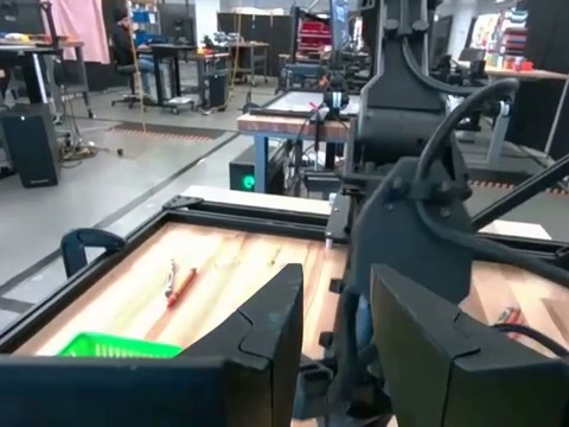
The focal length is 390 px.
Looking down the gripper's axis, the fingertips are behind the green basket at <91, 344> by 21 cm.
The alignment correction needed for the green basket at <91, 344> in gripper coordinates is 22 cm to the left and 19 cm down.
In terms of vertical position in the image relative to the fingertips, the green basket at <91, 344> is further down.
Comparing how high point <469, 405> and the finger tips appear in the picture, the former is lower.
